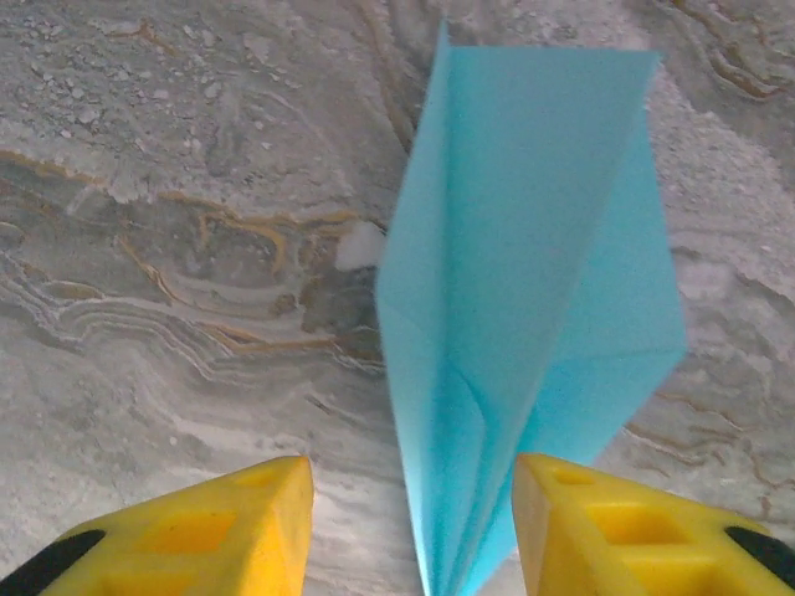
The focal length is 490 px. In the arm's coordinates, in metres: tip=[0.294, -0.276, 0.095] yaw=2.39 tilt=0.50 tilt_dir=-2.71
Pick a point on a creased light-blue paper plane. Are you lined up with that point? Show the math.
Creased light-blue paper plane: at (528, 298)
Where the gripper would land: (365, 403)
Error right in the image ~ 0.044 m
Error up in the image ~ 0.035 m
Image right, in the arm's axes = (cos(yaw), sin(yaw)) = (cos(2.39), sin(2.39)) = (-0.731, 0.683)
Image up, in the arm's axes = (-sin(yaw), cos(yaw)) = (-0.683, -0.731)
Move = error right * image right + error up * image up = 0.044 * (-0.731, 0.683) + 0.035 * (-0.683, -0.731) = (-0.056, 0.004) m
Goal = tip + move = (0.294, -0.276) + (-0.056, 0.004) = (0.238, -0.272) m
Length of the move = sqrt((-0.056)**2 + 0.004**2) = 0.056 m
Lined up (within 0.02 m)? 0.056 >= 0.02, so no
